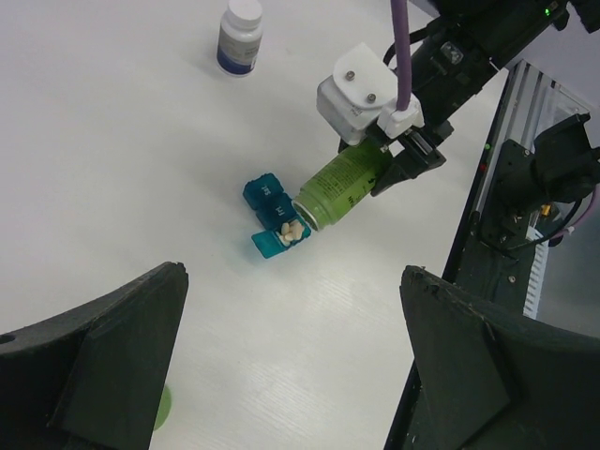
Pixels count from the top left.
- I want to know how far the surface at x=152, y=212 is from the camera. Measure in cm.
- Close to 39 cm.
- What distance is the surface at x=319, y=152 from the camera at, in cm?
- 48 cm.
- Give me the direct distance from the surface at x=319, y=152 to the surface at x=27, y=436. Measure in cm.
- ~44 cm
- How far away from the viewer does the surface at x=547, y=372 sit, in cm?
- It's about 6 cm away.
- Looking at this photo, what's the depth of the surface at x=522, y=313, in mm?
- Roughly 482 mm.
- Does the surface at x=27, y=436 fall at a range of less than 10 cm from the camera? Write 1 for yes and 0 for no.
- 1
